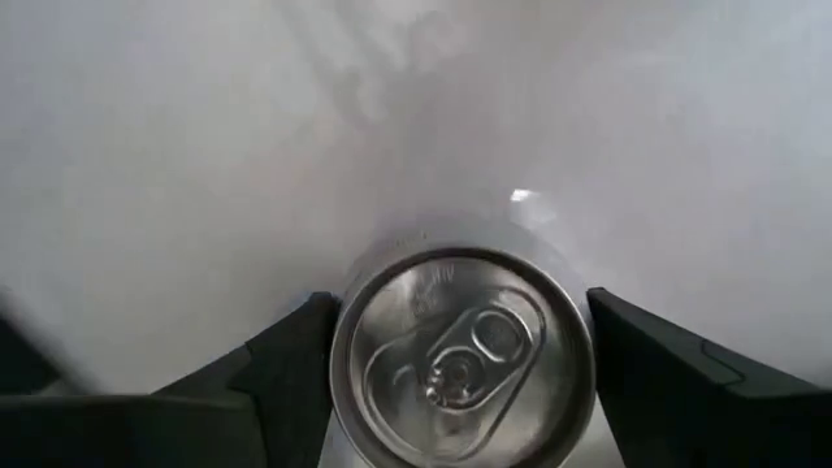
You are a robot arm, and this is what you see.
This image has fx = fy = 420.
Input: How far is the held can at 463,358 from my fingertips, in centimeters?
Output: 1.6 centimeters
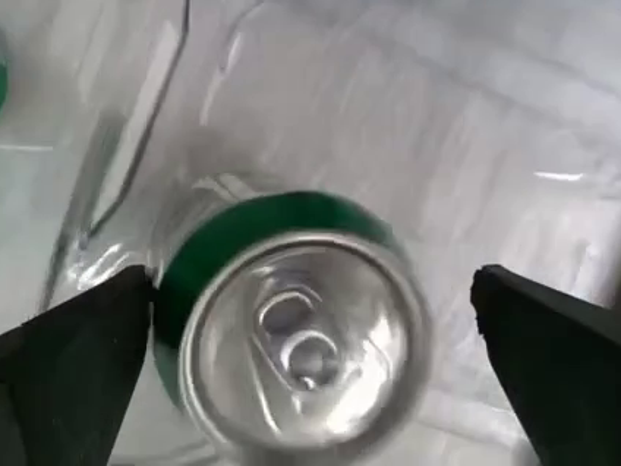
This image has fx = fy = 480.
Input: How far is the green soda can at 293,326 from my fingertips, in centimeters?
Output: 1.2 centimeters
